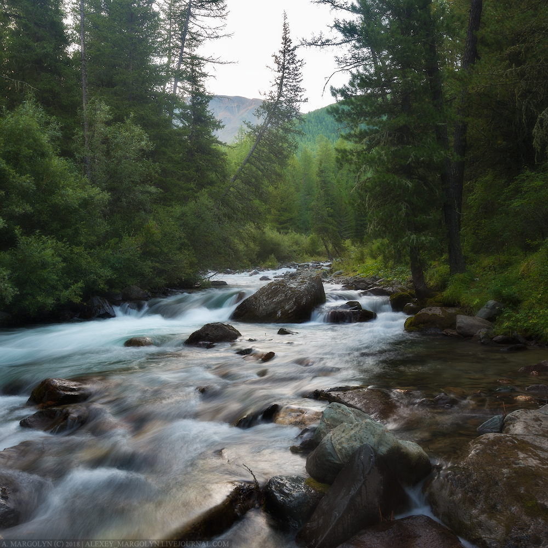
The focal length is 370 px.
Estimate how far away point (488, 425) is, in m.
4.586
